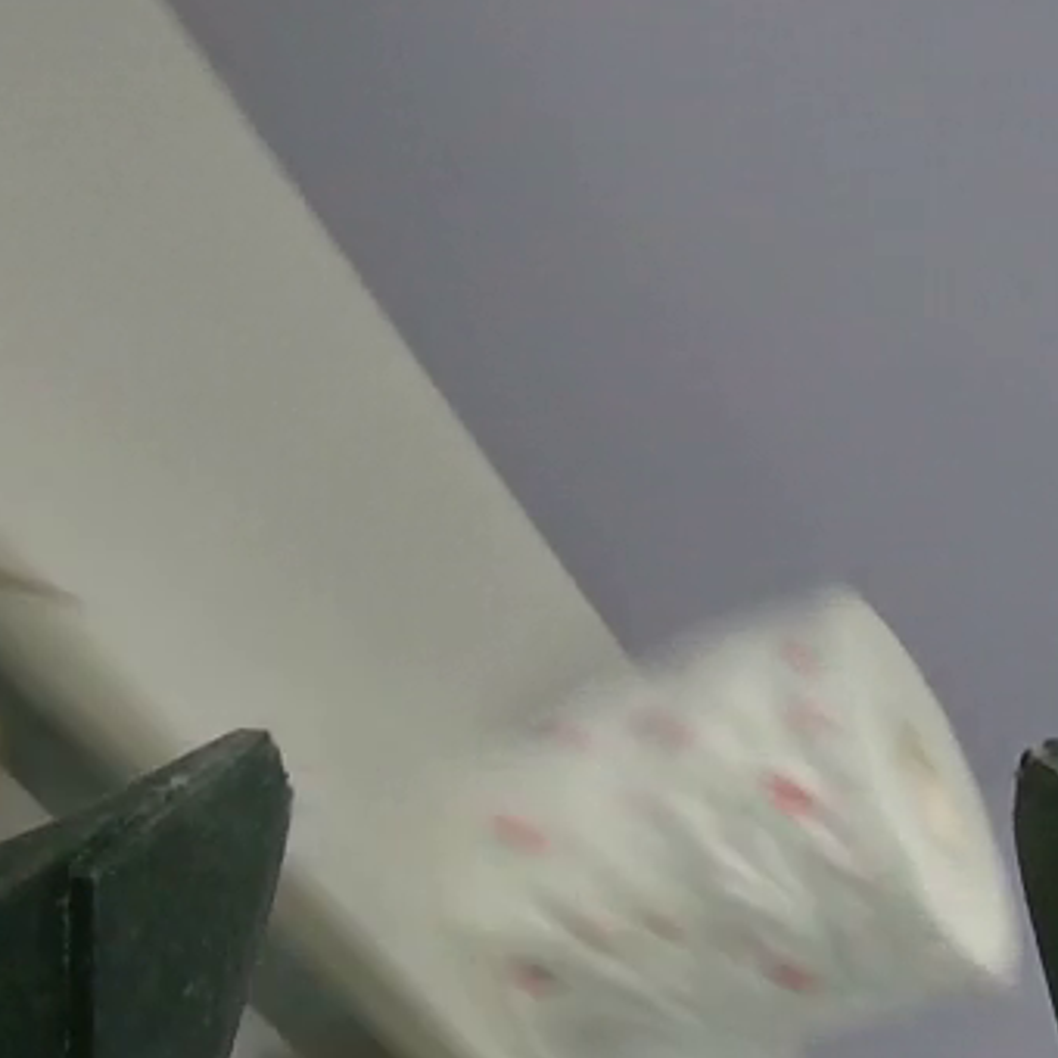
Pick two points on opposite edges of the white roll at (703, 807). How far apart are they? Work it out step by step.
Actual span ≈ 9.5 cm
Opposite edges: (657, 668), (779, 1034)
Apparent span = √((779 − 657)² + (1034 − 668)²) = 386 px
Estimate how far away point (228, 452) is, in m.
0.321
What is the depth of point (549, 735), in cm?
31.9
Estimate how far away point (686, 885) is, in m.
0.280
